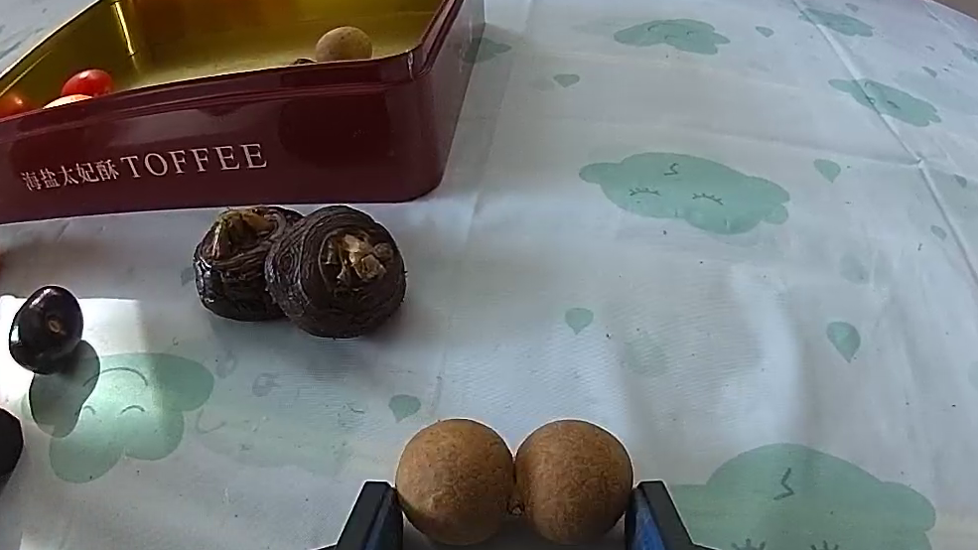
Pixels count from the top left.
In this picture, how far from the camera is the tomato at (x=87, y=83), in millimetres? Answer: Around 236 mm.
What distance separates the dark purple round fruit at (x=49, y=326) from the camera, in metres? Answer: Somewhere near 0.14 m.
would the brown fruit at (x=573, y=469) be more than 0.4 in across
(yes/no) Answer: yes
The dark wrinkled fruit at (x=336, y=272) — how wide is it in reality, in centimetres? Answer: Maybe 3 cm.
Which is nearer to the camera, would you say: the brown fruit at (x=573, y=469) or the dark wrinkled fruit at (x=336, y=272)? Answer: The brown fruit is nearer the lens.
